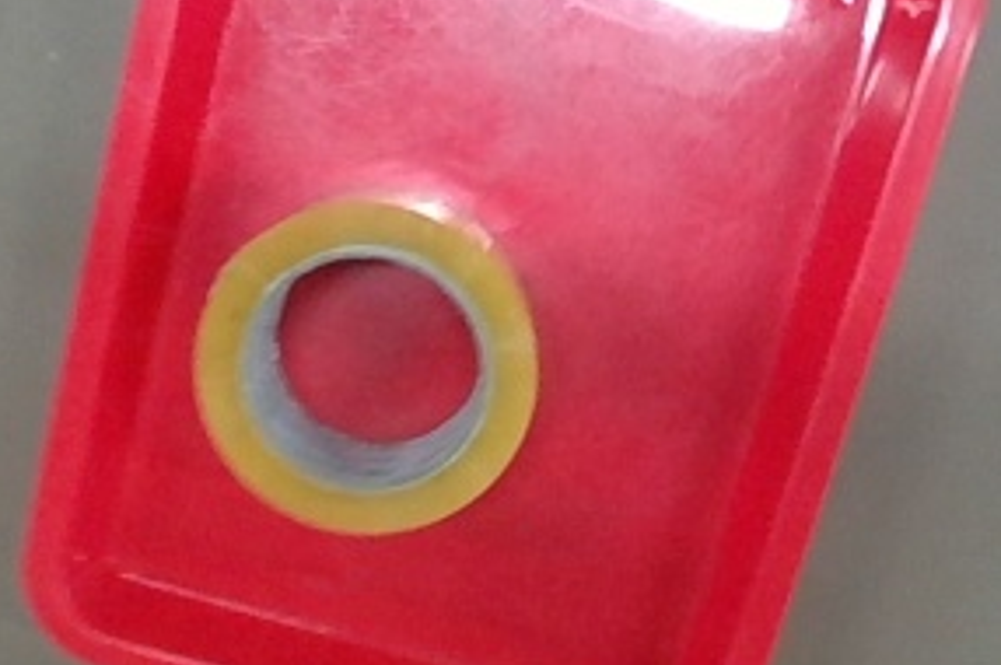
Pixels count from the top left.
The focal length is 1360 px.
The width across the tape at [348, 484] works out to 116 mm.
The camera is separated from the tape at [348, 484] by 473 mm.
